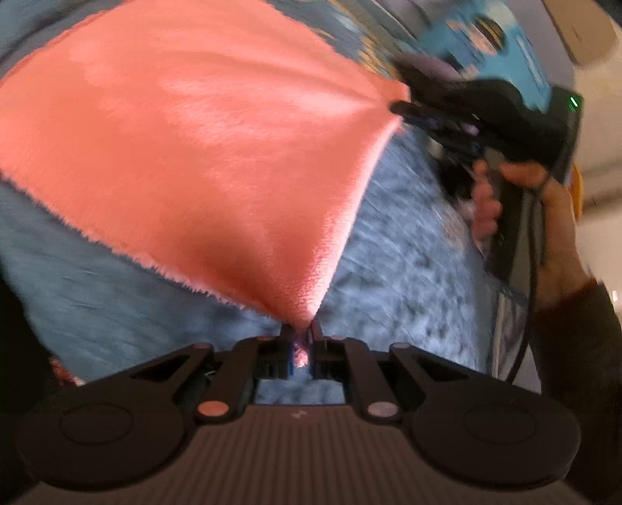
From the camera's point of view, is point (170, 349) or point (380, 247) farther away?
Point (380, 247).

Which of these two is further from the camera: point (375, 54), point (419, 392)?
Point (375, 54).

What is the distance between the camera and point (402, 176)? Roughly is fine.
Around 34cm.

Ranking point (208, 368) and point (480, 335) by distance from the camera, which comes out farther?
Point (480, 335).

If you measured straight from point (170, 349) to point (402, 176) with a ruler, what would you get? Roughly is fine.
Around 32cm.

